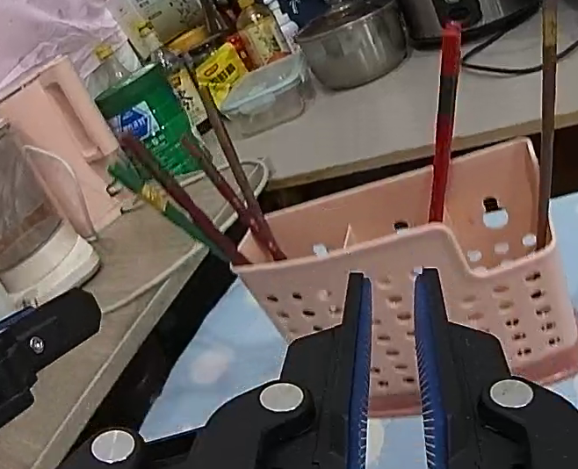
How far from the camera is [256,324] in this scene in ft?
1.748

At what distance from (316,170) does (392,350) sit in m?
0.383

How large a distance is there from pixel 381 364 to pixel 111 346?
28.2cm

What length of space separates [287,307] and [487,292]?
0.393 feet

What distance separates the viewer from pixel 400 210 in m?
0.339

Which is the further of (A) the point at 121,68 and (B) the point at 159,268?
(A) the point at 121,68

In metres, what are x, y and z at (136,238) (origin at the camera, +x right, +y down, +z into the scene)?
(-0.199, 0.009, 0.692)

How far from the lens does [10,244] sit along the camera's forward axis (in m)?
0.662

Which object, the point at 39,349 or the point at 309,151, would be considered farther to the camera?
the point at 309,151

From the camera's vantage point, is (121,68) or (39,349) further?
(121,68)

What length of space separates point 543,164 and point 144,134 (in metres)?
0.657

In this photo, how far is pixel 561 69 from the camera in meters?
0.588

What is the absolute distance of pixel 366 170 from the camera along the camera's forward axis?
2.232 feet

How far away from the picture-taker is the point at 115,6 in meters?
1.076

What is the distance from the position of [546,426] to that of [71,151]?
0.766 m

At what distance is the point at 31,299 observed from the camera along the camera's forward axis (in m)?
0.614

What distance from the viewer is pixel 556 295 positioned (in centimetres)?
28.3

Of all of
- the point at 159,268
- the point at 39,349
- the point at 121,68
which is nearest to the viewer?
the point at 39,349

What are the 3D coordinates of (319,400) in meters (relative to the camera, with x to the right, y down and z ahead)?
(0.004, 0.027, 0.086)

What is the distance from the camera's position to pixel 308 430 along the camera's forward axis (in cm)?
8.0

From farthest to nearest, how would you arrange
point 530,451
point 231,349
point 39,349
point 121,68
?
point 121,68, point 231,349, point 39,349, point 530,451

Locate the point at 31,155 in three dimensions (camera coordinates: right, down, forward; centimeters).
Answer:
(-35.5, -9.4, 67.9)

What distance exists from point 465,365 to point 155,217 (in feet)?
2.193
